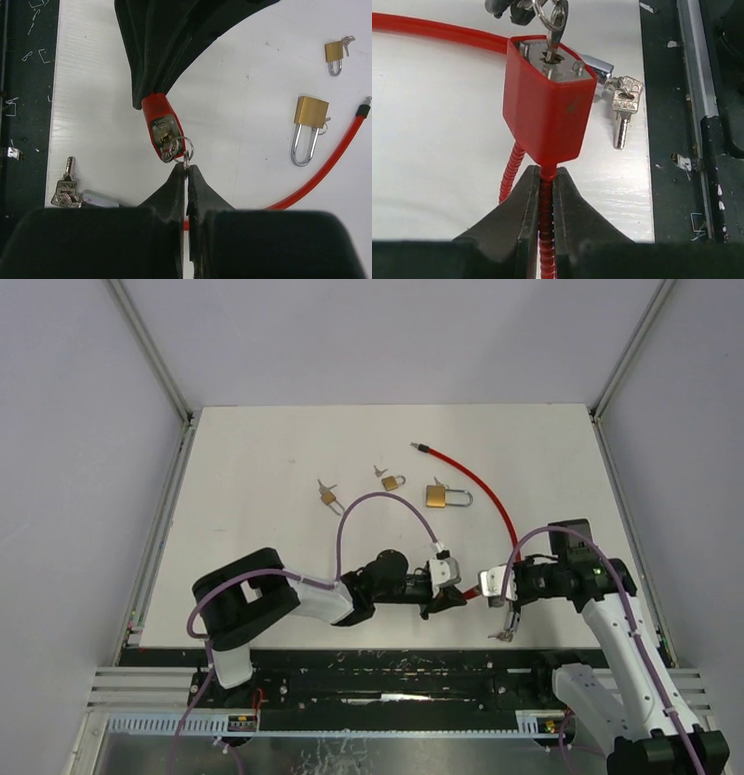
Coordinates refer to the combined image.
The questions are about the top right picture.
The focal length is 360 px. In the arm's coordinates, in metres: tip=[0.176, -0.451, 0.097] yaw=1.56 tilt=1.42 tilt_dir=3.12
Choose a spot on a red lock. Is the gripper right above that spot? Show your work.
Red lock: at (545, 106)
Where the gripper would land: (546, 173)
Gap right in the image ≈ -0.003 m
Gap up in the image ≈ -0.002 m
Image right, in the arm's axes = (cos(yaw), sin(yaw)) = (cos(1.56), sin(1.56)) = (0.011, 1.000)
Image up, in the arm's axes = (-sin(yaw), cos(yaw)) = (-1.000, 0.011)
Move = gap right × image right + gap up × image up = -0.003 × (0.011, 1.000) + (-0.002) × (-1.000, 0.011) = (0.002, -0.003) m
New position = tip + move = (0.176, -0.451) + (0.002, -0.003) = (0.178, -0.454) m
Distance to move = √(0.002² + (-0.003)²) = 0.004 m
Lined up (within 0.02 m)? 0.004 < 0.02, so yes
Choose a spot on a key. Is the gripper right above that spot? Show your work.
Key: at (554, 24)
Where the gripper would land: (546, 173)
Gap right in the image ≈ -0.001 m
Gap up in the image ≈ 0.021 m
Image right, in the arm's axes = (cos(yaw), sin(yaw)) = (cos(1.56), sin(1.56)) = (0.011, 1.000)
Image up, in the arm's axes = (-sin(yaw), cos(yaw)) = (-1.000, 0.011)
Move = gap right × image right + gap up × image up = -0.001 × (0.011, 1.000) + 0.021 × (-1.000, 0.011) = (-0.021, -0.001) m
New position = tip + move = (0.176, -0.451) + (-0.021, -0.001) = (0.155, -0.452) m
Distance to move = √((-0.021)² + (-0.001)²) = 0.021 m
Lined up (within 0.02 m)? 0.021 ≥ 0.02, so no
